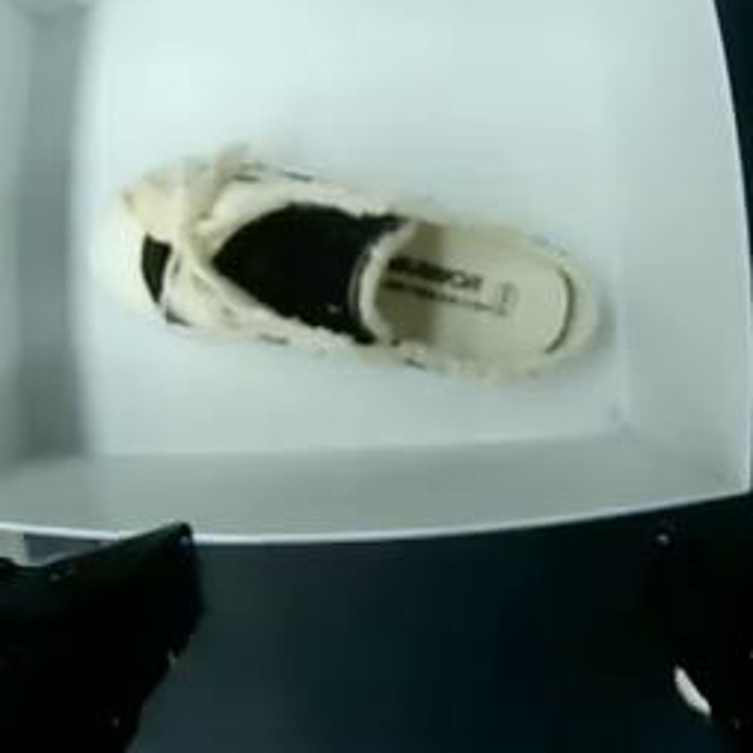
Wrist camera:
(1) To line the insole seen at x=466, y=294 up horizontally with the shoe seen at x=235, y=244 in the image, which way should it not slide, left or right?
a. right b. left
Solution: a
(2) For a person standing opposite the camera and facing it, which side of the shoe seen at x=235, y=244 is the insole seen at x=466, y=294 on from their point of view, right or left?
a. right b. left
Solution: b
